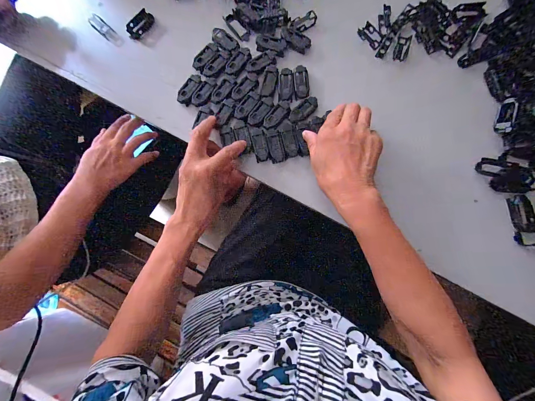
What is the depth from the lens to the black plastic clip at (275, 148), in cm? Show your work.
Edges: (272, 129), (278, 163)
Actual size across the line of sight ≈ 5.0 cm
Apparent size = √((278 − 272)² + (163 − 129)²) = 35 px
Focal length ≈ 240 px
Depth = focal length × actual size ÷ apparent size = 240 × 5.0 ÷ 35 = 34.3 cm
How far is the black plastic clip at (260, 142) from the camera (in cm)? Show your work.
Edges: (255, 127), (263, 161)
Actual size across the line of sight ≈ 5.2 cm
Apparent size = √((263 − 255)² + (161 − 127)²) = 35 px
Depth = focal length × actual size ÷ apparent size = 240 × 5.2 ÷ 35 = 35.7 cm
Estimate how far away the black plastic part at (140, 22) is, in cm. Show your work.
Edges: (151, 14), (130, 37)
Actual size across the line of sight ≈ 5.1 cm
Apparent size = √((151 − 130)² + (37 − 14)²) = 31 px
Depth = focal length × actual size ÷ apparent size = 240 × 5.1 ÷ 31 = 39.5 cm
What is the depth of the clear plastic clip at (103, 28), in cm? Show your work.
Edges: (90, 16), (122, 45)
Actual size across the line of sight ≈ 7.0 cm
Apparent size = √((122 − 90)² + (45 − 16)²) = 43 px
Depth = focal length × actual size ÷ apparent size = 240 × 7.0 ÷ 43 = 39.1 cm
